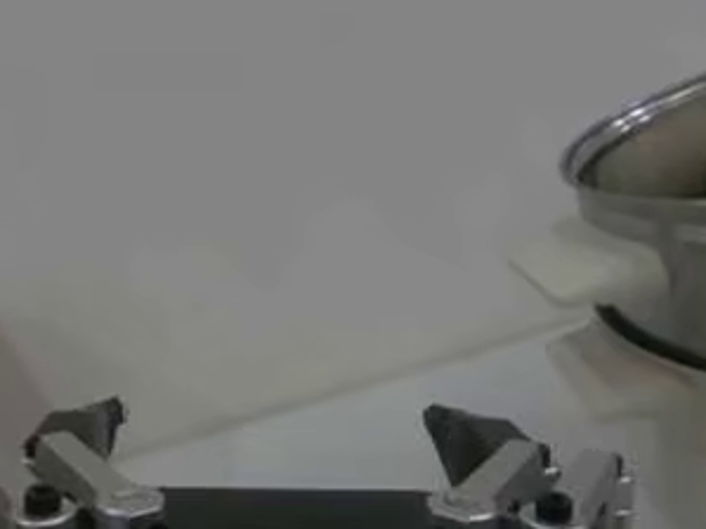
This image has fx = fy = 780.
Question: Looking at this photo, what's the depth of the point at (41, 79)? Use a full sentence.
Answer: The estimated depth of the point at (41, 79) from the camera is 26 inches.

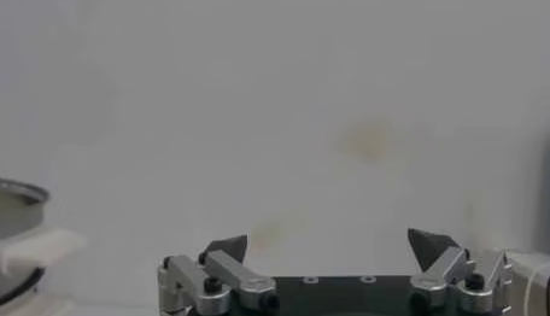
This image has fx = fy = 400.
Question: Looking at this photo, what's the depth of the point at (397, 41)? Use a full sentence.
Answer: The estimated depth of the point at (397, 41) from the camera is 28 inches.

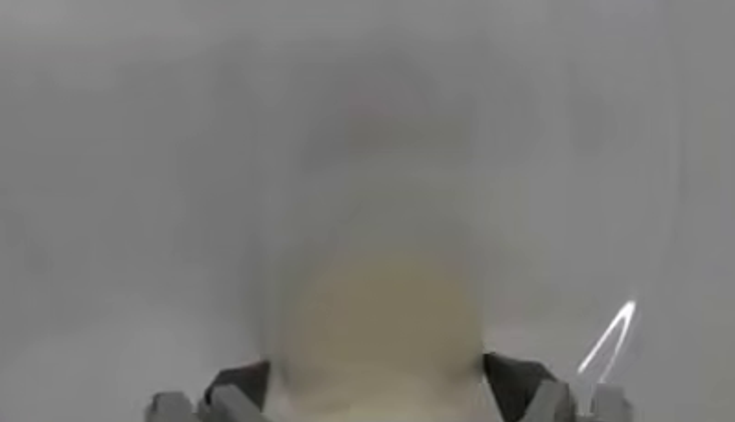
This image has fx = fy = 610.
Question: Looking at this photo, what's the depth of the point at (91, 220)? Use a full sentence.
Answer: The estimated depth of the point at (91, 220) from the camera is 8 inches.

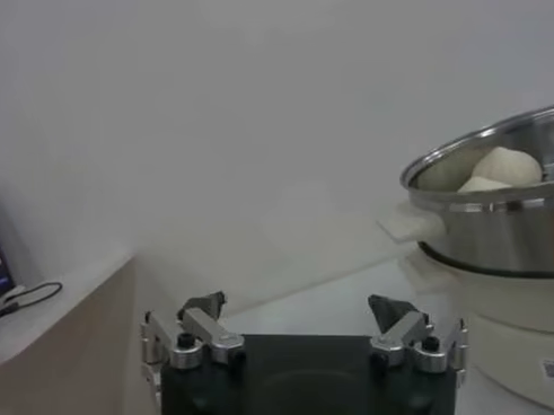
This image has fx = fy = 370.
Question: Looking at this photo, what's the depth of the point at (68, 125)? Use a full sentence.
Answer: The estimated depth of the point at (68, 125) from the camera is 28 inches.

